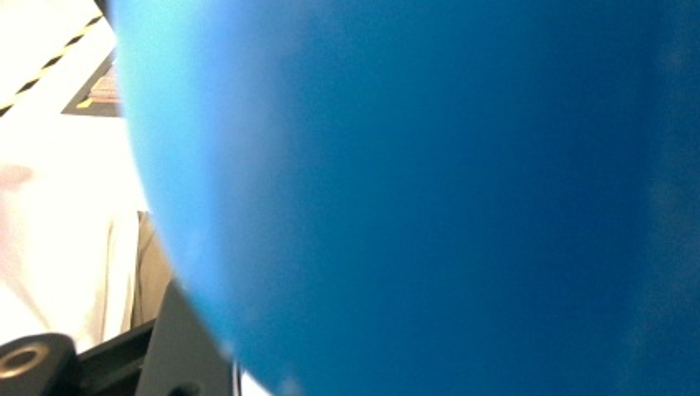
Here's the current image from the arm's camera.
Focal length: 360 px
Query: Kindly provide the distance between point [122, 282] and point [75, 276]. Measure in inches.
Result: about 1.9 in
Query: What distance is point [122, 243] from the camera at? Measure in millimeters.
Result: about 385 mm
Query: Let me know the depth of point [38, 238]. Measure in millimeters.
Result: about 314 mm
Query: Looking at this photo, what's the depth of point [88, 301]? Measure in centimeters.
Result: about 32.5 cm
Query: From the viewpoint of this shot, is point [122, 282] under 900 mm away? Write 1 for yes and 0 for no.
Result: 1
